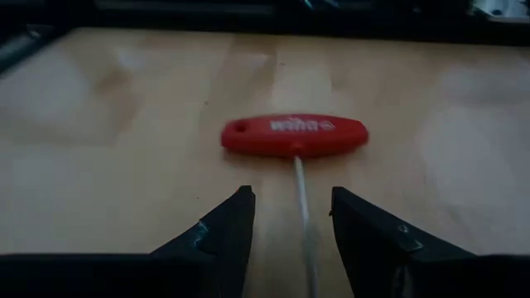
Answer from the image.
Q1. The red handle remains still. In the picture, must the thin shaft travel down or up to get to it?
(A) down
(B) up
A1. (B) up

Q2. gripper goes 2 cm forward, fingertips short of the red handle?
(A) No
(B) Yes
A2. (B) Yes

